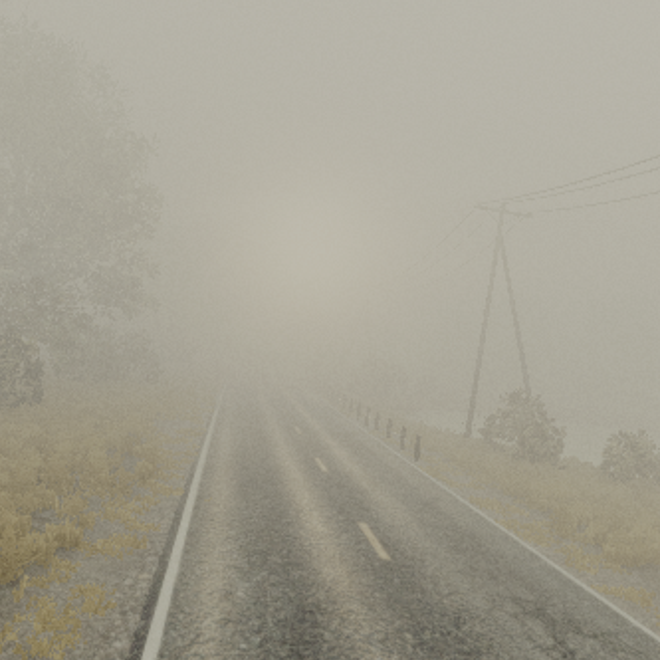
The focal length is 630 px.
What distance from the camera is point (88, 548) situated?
10562mm

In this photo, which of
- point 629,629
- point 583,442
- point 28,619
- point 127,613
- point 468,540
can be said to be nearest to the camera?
point 28,619

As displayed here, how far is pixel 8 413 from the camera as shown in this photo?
71.8ft

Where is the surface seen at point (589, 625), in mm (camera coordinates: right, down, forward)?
(3814, 4379, 9850)

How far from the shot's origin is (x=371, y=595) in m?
9.62

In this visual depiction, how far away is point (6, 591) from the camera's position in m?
8.62

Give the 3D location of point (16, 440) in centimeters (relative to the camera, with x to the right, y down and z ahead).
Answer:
(-858, 303, 1690)

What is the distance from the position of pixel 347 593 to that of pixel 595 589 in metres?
5.33

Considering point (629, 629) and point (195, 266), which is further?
point (195, 266)

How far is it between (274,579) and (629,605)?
6.41 metres

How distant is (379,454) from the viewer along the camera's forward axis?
23.7 m

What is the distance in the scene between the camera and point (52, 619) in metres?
7.95

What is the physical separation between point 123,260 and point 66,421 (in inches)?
632

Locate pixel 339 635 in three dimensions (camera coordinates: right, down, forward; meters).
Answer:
(0.09, 3.85, 8.17)

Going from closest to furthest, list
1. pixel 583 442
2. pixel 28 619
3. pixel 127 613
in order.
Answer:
pixel 28 619, pixel 127 613, pixel 583 442

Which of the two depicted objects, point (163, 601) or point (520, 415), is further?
point (520, 415)

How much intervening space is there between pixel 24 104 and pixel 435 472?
82.1 ft

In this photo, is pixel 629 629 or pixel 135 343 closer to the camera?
pixel 629 629

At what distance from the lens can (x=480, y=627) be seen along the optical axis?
9028 mm

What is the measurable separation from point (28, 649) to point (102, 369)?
31.8 m

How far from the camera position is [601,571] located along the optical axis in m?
13.5
